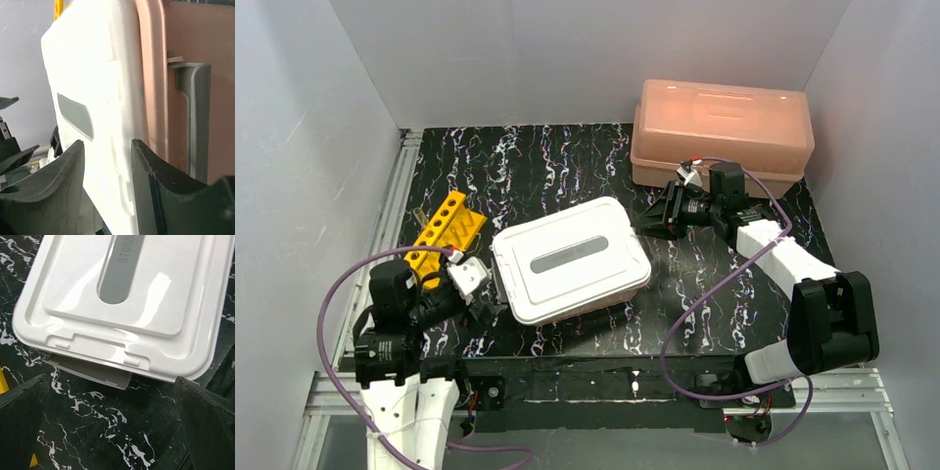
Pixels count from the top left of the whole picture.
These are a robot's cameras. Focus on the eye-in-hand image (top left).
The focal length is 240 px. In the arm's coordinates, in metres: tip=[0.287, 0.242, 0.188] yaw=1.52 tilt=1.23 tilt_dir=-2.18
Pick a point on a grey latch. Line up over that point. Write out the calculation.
Grey latch: at (197, 120)
Going straight down, the gripper lands at: (147, 134)
Gap right in the picture ≈ 0.020 m
Gap up in the picture ≈ 0.013 m
Picture right, in the arm's axes = (cos(yaw), sin(yaw)) = (cos(1.52), sin(1.52)) = (0.051, 0.999)
Picture up, in the arm's axes = (-sin(yaw), cos(yaw)) = (-0.999, 0.051)
Move = gap right × picture right + gap up × picture up = 0.020 × (0.051, 0.999) + 0.013 × (-0.999, 0.051) = (-0.012, 0.021) m
Target = tip + move = (0.287, 0.242) + (-0.012, 0.021) = (0.275, 0.263) m
Distance to move = √((-0.012)² + 0.021²) = 0.024 m
Lined up before moving (within 0.02 m)? 0.024 ≥ 0.02, so no
